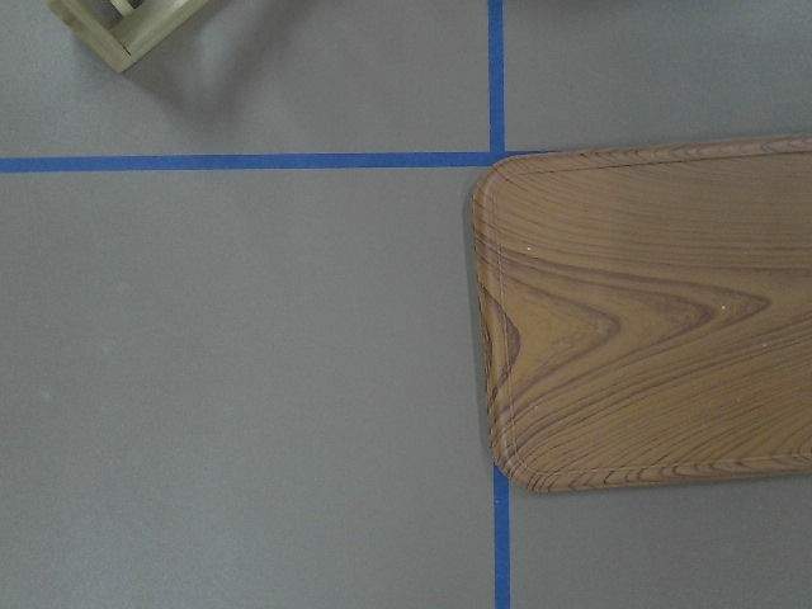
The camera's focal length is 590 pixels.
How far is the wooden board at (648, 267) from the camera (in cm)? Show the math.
Real span ≈ 21.2 cm
Opposite edges: (640, 149), (664, 483)
Span in pixels = √((664 − 640)² + (483 − 149)²) = 335 px
Distance = focal length × real span ÷ span in pixels = 590 × 21.2 ÷ 335 = 37.3 cm
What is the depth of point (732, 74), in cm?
39.0
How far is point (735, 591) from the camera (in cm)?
37.6
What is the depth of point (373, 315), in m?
0.389
